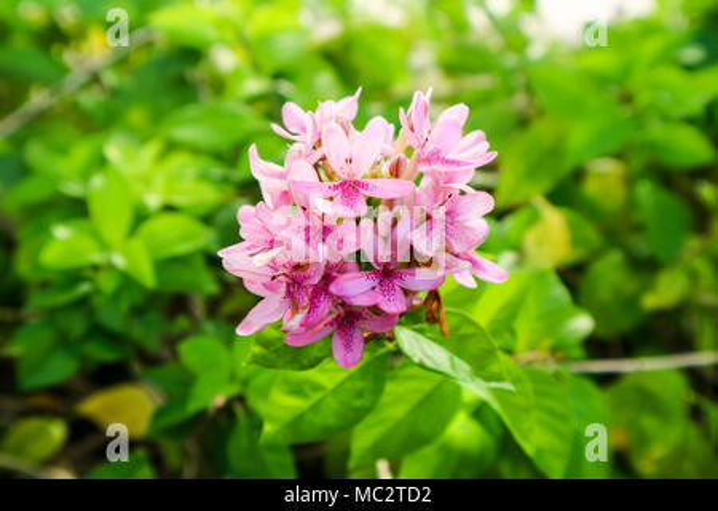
**Quick one: depth of the flower petal at [385, 187], in centimeters? Reply in plain English.**
24.2 cm, roughly.

**Quick one: depth of the bouquet of pink flowers, in centimeters? Reply in plain English.**
24.4 cm, roughly.

**Quick one: depth of the yellowing leaf at [120, 408], in centimeters? Reply in plain English.**
41.8 cm, roughly.

**Quick one: depth of the green leaf at [527, 312], in centimeters? Reply in plain English.**
31.5 cm, roughly.

**Quick one: depth of pixel [359, 27], in centimeters? Reply in plain English.**
47.5 cm, roughly.

**Quick one: depth of pixel [56, 205], in centimeters? Reply in plain English.**
41.7 cm, roughly.

**Camera distance of pixel [362, 395], in centimeters? Reply in plain English.**
About 27.8 cm.

